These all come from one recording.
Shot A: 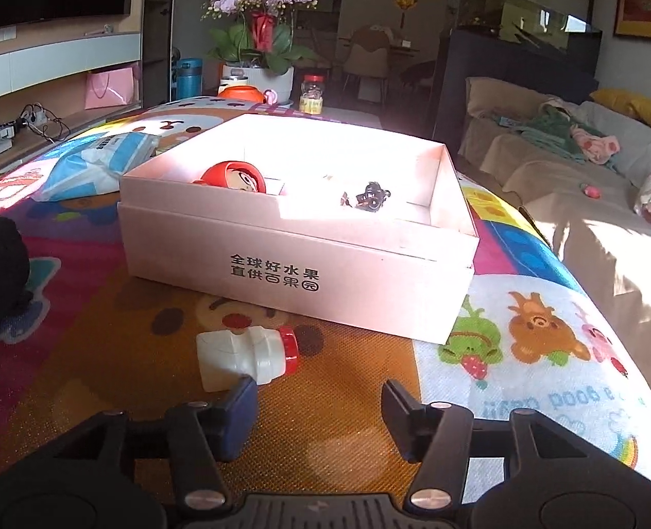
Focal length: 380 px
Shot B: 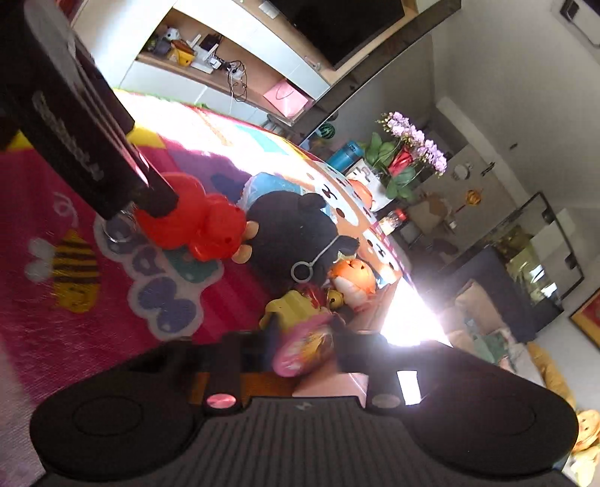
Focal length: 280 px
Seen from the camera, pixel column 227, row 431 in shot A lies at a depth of 0.088 m.
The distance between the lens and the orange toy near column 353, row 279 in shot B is 0.270 m.
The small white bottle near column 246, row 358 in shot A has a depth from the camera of 0.143 m.
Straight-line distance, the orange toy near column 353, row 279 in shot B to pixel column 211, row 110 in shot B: 0.379 m.
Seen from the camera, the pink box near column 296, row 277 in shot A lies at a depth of 0.202 m.
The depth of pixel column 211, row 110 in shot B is 0.425 m.
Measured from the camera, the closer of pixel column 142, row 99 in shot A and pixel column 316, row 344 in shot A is pixel column 316, row 344 in shot A.
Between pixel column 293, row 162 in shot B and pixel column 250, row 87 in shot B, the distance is 2.072 m.
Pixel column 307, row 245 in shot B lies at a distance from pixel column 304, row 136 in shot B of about 2.883 m.
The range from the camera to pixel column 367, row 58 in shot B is 2.219 m.
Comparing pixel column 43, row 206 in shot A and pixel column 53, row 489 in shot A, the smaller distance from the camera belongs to pixel column 53, row 489 in shot A.
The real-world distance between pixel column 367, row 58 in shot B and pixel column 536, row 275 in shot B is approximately 2.613 m.
